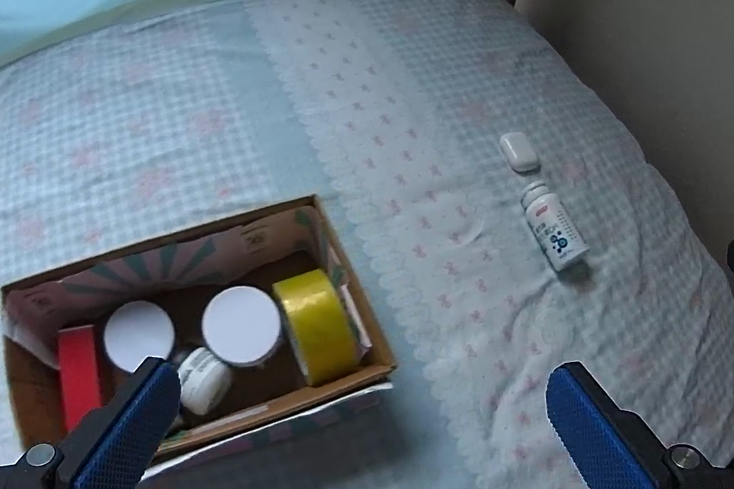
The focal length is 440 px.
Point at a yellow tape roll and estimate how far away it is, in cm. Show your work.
Location: (319, 323)
Edges: (288, 337), (349, 315)
Span in the image = √((349 - 288)² + (337 - 315)²) = 65 px
Actual span ≈ 5.0 cm
Depth = focal length · actual span / span in the image = 440 · 5.0 / 65 = 33.8 cm
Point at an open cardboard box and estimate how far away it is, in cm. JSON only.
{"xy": [25, 409], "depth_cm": 25.4}
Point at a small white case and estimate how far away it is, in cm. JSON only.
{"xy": [518, 151], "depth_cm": 52.9}
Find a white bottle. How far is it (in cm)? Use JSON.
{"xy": [557, 235], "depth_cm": 45.7}
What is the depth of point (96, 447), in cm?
7.1
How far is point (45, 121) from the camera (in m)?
0.470
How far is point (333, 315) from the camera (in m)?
0.330
